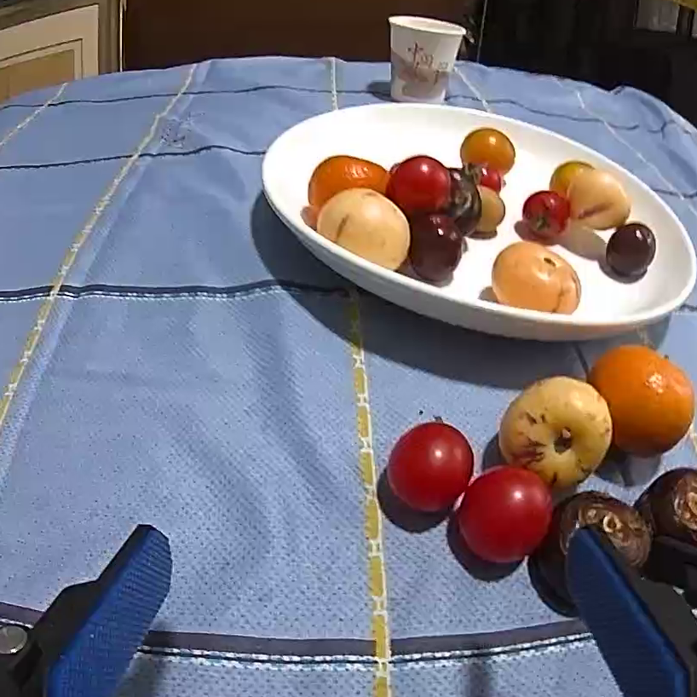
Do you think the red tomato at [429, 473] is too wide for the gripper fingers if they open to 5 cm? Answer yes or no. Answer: no
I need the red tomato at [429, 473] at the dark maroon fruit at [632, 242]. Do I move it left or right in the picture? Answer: right
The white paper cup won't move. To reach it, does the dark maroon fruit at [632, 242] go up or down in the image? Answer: up
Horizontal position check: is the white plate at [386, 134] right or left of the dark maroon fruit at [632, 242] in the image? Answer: left
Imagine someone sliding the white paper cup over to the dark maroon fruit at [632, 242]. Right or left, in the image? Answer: right
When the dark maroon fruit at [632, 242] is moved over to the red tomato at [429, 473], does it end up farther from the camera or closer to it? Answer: closer
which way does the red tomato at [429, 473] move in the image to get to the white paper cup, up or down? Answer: up
